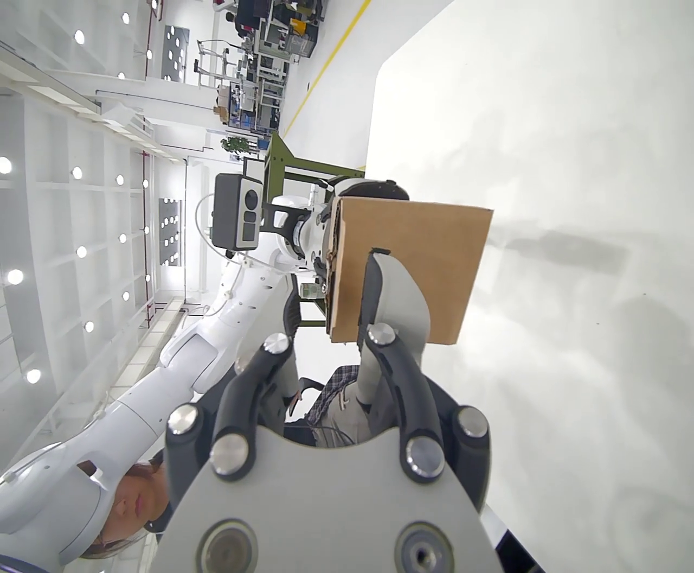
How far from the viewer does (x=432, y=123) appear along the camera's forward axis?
36.5cm

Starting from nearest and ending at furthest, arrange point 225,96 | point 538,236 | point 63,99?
point 538,236 < point 63,99 < point 225,96

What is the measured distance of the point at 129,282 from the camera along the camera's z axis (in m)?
5.630

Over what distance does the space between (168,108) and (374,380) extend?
6158mm

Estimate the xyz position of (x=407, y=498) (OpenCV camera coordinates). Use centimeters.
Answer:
(1.5, 4.3, 4.9)

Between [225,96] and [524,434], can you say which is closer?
[524,434]

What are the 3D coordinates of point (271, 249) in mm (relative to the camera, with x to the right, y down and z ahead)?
(-91, -44, 375)

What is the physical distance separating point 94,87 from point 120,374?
5398 millimetres

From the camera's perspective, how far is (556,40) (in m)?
0.199

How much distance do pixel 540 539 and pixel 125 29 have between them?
25.200 ft

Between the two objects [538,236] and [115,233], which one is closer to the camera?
[538,236]

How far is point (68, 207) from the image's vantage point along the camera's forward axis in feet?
12.777

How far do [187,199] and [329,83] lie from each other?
4.613 meters

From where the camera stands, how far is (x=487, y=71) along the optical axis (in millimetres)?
271

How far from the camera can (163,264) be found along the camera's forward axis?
20.589 feet

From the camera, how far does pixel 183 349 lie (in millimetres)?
461

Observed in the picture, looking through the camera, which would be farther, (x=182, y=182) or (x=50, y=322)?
(x=182, y=182)

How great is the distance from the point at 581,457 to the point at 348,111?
9.488 feet

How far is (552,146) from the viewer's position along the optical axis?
0.699 ft

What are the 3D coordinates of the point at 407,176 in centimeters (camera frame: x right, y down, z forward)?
(12.3, -17.4, 42.6)

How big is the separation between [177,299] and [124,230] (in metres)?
1.971

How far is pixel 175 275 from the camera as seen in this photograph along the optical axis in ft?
20.928

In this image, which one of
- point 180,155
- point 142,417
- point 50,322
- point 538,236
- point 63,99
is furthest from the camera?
point 180,155
